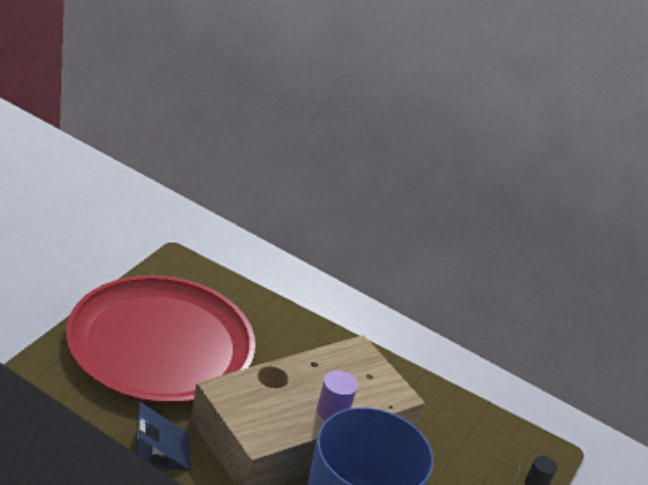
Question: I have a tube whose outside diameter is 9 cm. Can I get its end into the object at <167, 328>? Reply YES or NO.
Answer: YES

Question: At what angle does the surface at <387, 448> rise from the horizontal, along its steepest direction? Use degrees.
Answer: 87

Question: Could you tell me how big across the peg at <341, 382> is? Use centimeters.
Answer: 3

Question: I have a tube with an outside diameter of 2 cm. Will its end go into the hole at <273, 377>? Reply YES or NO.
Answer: YES

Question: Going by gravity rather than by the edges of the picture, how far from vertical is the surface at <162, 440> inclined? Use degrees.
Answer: 52

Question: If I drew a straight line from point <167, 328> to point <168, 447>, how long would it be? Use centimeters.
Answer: 17

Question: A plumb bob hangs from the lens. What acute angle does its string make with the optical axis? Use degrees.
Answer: 56

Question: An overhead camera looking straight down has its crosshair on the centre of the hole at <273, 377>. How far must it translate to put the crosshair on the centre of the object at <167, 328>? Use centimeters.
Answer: 13

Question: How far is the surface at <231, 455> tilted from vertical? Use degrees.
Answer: 0

